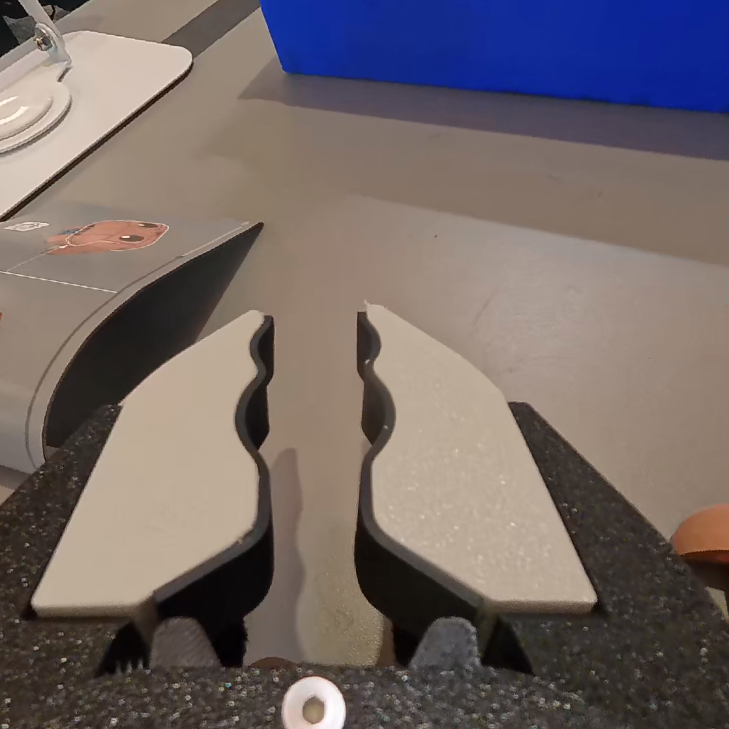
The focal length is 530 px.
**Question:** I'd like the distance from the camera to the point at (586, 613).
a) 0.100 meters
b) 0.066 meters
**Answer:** b) 0.066 meters

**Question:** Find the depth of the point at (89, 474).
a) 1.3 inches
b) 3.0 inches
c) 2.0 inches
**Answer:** b) 3.0 inches

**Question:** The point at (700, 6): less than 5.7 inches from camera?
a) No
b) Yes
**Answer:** a) No

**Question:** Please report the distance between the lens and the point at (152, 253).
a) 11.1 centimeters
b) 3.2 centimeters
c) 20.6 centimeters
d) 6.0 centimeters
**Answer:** c) 20.6 centimeters

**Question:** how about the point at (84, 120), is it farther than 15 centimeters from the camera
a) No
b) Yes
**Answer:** b) Yes

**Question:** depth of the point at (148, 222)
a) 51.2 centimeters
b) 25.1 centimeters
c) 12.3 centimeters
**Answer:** b) 25.1 centimeters

